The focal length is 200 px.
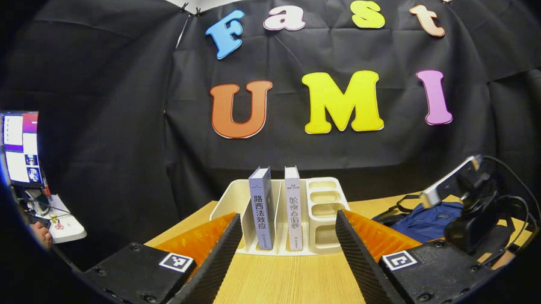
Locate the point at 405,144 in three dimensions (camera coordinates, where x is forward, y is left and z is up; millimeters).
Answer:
(657, -564, 20)

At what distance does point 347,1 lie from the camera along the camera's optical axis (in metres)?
0.642

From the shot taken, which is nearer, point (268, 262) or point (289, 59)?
point (268, 262)

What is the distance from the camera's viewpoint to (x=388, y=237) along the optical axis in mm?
90

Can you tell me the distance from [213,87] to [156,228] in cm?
85.5

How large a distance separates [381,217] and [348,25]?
0.964 m

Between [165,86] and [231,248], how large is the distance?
1022 millimetres

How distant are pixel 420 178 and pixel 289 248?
0.665 m

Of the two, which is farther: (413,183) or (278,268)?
(413,183)

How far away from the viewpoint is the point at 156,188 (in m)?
0.808

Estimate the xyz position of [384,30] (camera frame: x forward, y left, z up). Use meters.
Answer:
(0.613, -0.541, 0.660)

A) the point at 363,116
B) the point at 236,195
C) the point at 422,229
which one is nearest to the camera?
the point at 422,229

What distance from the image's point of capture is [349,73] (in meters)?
0.700

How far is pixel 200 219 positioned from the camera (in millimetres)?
631

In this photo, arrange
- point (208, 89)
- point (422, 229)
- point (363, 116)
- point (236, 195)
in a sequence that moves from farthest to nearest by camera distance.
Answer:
point (208, 89)
point (363, 116)
point (236, 195)
point (422, 229)

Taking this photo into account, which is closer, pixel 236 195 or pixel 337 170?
pixel 236 195

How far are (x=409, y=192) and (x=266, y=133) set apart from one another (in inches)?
28.34

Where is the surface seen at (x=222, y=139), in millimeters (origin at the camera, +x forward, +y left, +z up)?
(842, 219, 58)

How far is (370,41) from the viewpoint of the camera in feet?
2.120

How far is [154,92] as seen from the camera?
79.9 centimetres

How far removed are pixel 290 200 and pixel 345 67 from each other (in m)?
0.668

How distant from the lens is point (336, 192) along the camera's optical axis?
48.7cm

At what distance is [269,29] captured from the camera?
0.767m
